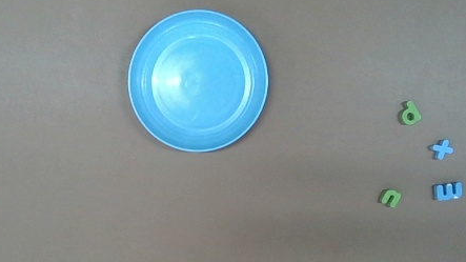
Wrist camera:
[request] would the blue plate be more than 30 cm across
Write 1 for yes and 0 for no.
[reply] 0
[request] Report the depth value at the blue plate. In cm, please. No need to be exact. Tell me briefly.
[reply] In camera coordinates, the blue plate has a depth of 59 cm.
